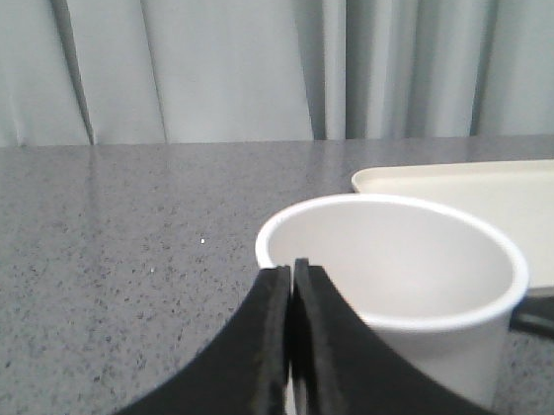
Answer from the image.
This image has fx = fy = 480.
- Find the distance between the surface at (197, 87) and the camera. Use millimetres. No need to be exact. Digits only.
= 580
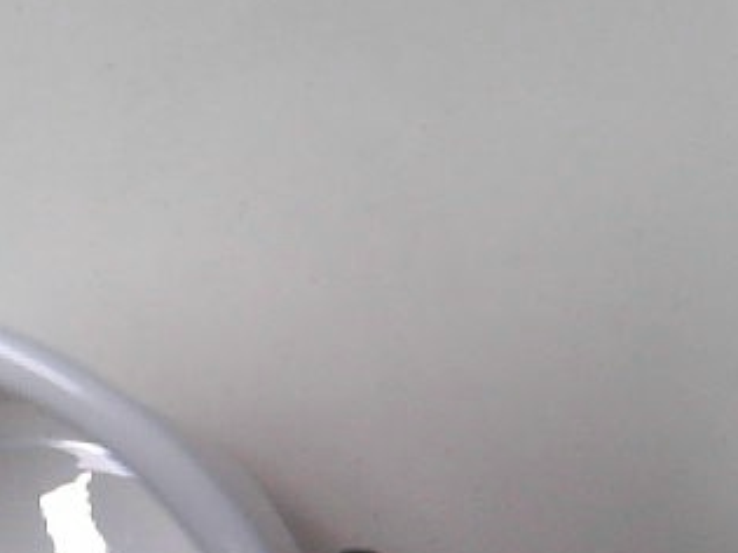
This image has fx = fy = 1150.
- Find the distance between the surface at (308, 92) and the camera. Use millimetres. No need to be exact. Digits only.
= 229
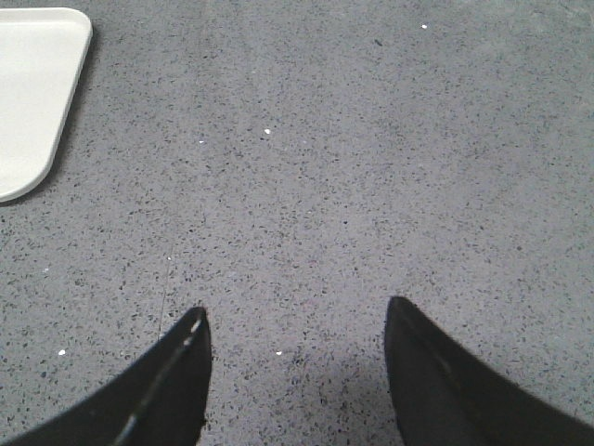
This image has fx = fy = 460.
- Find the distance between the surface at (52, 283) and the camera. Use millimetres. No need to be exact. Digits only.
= 293
